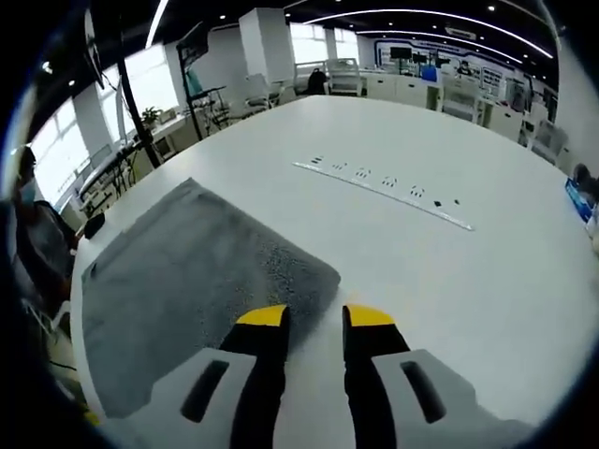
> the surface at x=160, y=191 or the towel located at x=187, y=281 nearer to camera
The towel located at x=187, y=281
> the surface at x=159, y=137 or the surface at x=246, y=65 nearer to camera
The surface at x=159, y=137
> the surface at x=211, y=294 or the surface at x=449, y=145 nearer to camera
The surface at x=211, y=294
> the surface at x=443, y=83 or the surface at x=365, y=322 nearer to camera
The surface at x=365, y=322
